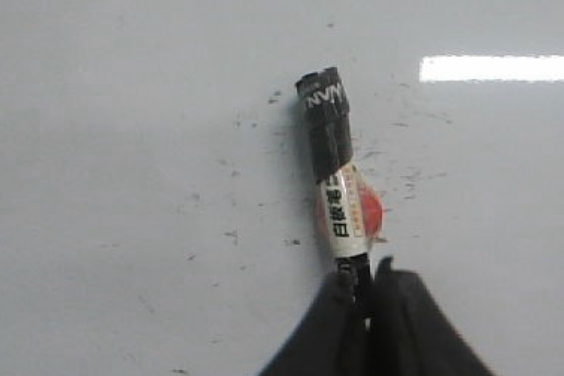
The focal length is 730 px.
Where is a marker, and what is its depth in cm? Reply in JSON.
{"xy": [349, 205], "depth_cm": 30.9}
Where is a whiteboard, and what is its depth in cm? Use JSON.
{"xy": [117, 3], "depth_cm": 33.0}
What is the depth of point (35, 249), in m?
0.337
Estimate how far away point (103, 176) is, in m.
0.335
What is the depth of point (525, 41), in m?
0.330
